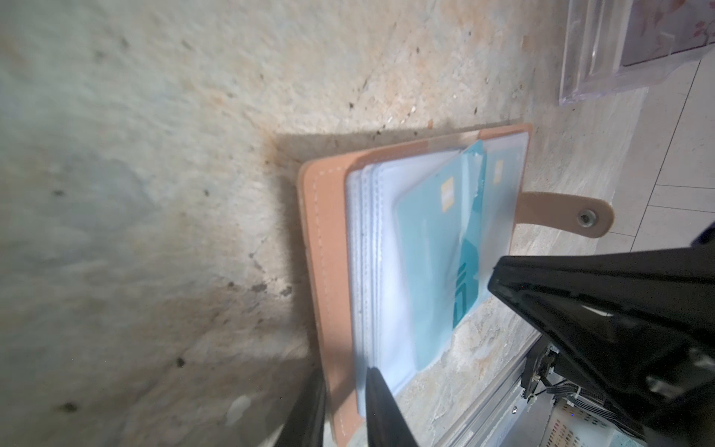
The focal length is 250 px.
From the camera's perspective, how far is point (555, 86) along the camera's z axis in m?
0.175

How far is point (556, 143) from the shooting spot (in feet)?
0.678

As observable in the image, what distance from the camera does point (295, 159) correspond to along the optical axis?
0.228ft

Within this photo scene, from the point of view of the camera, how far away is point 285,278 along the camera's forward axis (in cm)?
7.6

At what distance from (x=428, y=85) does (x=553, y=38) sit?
5.20 inches

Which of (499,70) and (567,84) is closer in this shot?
(499,70)

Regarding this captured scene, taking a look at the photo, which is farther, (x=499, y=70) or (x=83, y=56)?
(x=499, y=70)

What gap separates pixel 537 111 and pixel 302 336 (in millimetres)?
197

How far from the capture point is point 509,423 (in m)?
0.347

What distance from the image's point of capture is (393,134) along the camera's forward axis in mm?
89

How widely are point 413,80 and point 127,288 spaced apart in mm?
102

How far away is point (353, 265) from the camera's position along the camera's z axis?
8.7cm

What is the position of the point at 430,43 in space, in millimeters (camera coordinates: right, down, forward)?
(31, -67, 91)

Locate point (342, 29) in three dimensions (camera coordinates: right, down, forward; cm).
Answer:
(-0.1, -5.4, 6.9)

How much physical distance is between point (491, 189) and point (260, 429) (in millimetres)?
147

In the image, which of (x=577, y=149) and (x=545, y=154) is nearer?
(x=545, y=154)

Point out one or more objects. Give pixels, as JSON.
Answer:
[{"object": "clear stand", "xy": [603, 58]}]

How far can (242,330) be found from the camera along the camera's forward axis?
0.235ft
